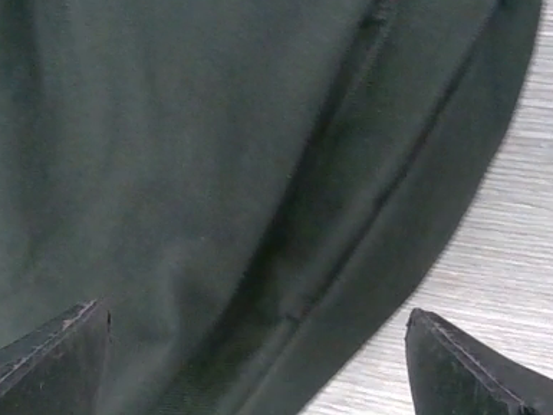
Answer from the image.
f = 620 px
Query: How much distance separates the camera from the spot at pixel (428, 379)? Roughly is fine.
Result: Depth: 12 cm.
Query: Distance of the spot at pixel (323, 252) from the lens? Roughly is fine.
Result: Roughly 20 cm.
Query: So how far away from us is the spot at pixel (539, 295) in this picture? Roughly is fine.
Result: 28 cm from the camera.
Query: Which is the closer of the two, the spot at pixel (504, 256) or the spot at pixel (407, 292)?
Result: It's the spot at pixel (407, 292).
Query: Let me check the distance from the spot at pixel (323, 252) to the spot at pixel (539, 295). Roughly is fine.
Result: Looks like 14 cm.
Query: In this photo, does the spot at pixel (25, 290) lie less than 45 cm from the point the shot was taken from?
Result: yep
Query: Checking: how far is the spot at pixel (220, 223) from my camera right now? Roughly is fine.
Result: Somewhere near 19 cm.
